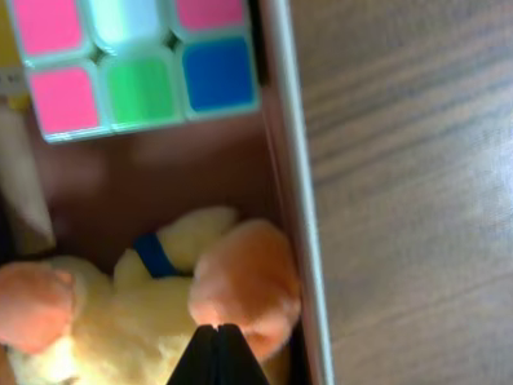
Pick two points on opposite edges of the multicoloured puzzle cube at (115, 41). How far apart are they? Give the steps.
Physical size ≈ 5.5 cm
Edge pixels: (21, 53), (249, 25)
Size in pixels = √((249 - 21)² + (53 - 25)²) = 230 px
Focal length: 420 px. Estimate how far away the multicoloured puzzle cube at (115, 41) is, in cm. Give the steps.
Depth = focal length · physical size / size in pixels = 420 · 5.5 / 230 = 10.0 cm
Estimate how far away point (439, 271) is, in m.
0.17
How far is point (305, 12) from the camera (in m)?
0.15
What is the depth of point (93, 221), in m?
0.17
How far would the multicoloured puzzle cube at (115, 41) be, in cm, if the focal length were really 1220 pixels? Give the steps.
Depth = focal length · physical size / size in pixels = 1220 · 5.5 / 230 = 29.2 cm
